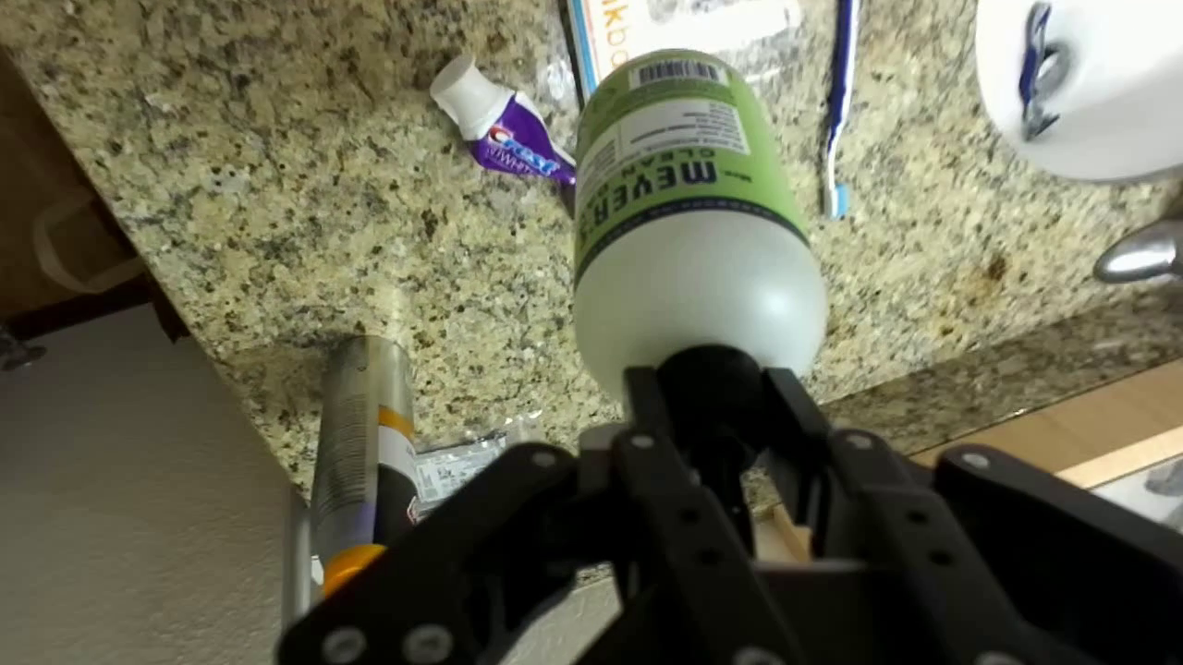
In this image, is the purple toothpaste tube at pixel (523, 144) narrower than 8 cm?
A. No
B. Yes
B. Yes
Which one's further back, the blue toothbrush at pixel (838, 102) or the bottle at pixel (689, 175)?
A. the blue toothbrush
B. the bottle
A. the blue toothbrush
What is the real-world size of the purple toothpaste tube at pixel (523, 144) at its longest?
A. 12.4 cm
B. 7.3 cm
B. 7.3 cm
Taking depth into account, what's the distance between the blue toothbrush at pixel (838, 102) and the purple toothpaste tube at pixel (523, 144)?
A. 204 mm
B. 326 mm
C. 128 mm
A. 204 mm
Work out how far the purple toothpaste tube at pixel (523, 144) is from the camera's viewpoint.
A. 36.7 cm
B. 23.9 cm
A. 36.7 cm
